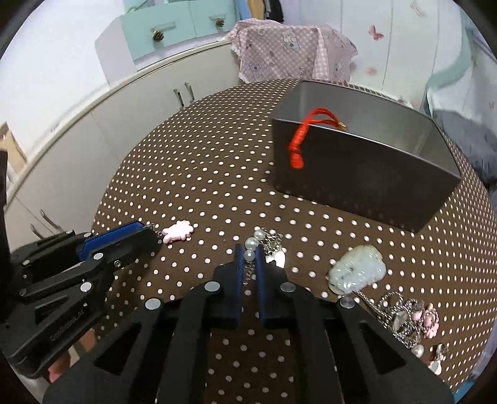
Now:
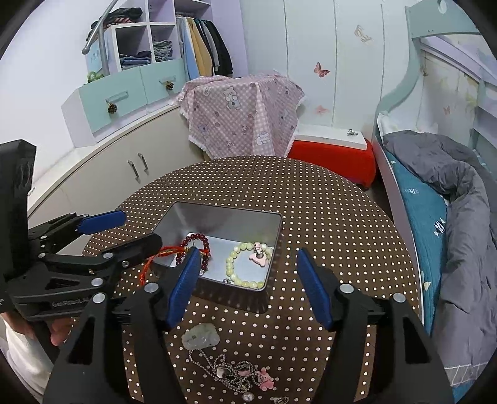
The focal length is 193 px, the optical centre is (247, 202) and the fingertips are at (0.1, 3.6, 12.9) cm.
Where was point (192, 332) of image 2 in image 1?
[347, 263]
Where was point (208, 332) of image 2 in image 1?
[371, 260]
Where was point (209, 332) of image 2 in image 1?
[372, 259]
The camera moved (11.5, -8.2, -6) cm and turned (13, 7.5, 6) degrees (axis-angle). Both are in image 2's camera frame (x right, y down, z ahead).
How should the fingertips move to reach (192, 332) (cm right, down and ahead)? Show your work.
Match in image 1: (347, 263)
Lens distortion: too large to triangulate
Depth by eye ≈ 16.5 cm
Right of the camera ≈ -5.8 cm
Down from the camera ≈ 13.9 cm
Offset = (right, down, depth) − fingertips = (-5.8, 13.9, 16.5) − (0.1, 3.6, 12.9) = (-5.9, 10.3, 3.6) cm
Between the fingers? no
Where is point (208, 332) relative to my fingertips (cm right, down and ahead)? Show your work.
Match in image 1: (371, 260)
Lens distortion: too large to triangulate
Depth by eye ≈ 16.5 cm
Right of the camera ≈ -4.1 cm
Down from the camera ≈ 13.6 cm
Offset = (right, down, depth) − fingertips = (-4.1, 13.6, 16.5) − (0.1, 3.6, 12.9) = (-4.2, 10.0, 3.6) cm
Between the fingers? no
